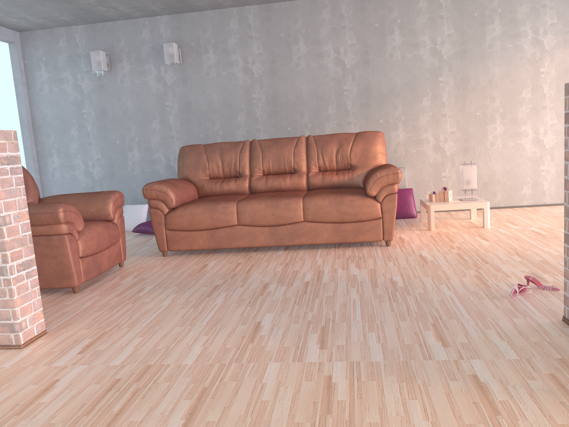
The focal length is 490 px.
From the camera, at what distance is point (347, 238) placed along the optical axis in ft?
13.3

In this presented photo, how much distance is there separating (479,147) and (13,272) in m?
4.77

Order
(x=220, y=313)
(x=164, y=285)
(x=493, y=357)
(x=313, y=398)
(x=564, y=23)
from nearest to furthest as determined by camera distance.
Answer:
(x=313, y=398), (x=493, y=357), (x=220, y=313), (x=164, y=285), (x=564, y=23)

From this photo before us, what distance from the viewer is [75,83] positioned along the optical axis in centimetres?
596

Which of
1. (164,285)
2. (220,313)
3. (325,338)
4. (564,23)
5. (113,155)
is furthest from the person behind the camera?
(113,155)

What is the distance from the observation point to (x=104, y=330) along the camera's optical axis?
257 cm

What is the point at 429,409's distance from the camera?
1.61 meters

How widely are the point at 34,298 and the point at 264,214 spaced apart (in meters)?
1.97

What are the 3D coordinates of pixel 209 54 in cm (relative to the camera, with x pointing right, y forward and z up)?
(-87, 571, 184)

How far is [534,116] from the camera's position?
17.6 feet

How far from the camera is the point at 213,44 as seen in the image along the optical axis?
568 centimetres

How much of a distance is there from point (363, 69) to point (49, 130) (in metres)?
3.88

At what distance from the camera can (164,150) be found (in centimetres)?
594

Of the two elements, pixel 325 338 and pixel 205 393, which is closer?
pixel 205 393

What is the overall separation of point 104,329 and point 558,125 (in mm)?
5041

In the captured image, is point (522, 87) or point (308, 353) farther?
point (522, 87)

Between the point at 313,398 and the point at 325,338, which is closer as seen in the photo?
the point at 313,398

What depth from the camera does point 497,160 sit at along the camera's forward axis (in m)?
5.48

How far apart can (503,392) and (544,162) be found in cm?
445

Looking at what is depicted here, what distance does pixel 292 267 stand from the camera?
359cm

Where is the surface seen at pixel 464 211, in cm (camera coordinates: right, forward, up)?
(202, 552, 2)

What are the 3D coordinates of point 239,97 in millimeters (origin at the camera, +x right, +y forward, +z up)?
(-520, 5733, 1354)

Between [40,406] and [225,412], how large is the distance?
2.36ft
